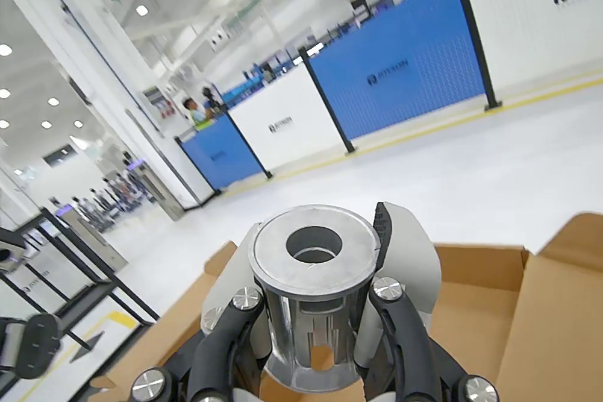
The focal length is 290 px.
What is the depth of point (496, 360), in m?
0.283
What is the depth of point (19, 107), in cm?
452.0
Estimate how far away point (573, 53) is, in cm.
188.4
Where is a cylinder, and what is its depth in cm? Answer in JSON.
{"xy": [305, 278], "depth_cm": 9.2}
